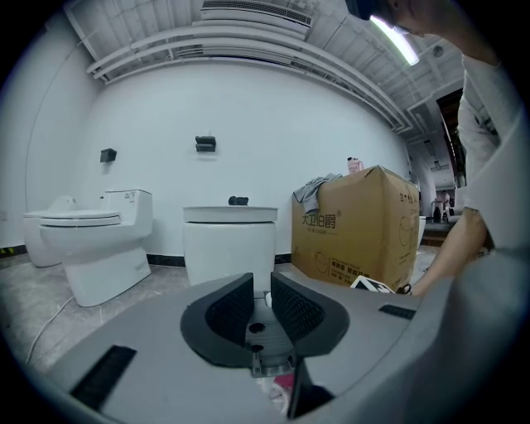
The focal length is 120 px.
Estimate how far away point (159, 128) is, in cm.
86.0
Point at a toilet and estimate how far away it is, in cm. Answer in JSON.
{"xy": [227, 240], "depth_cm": 28.8}
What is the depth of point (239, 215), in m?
0.29
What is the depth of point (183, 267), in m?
0.89
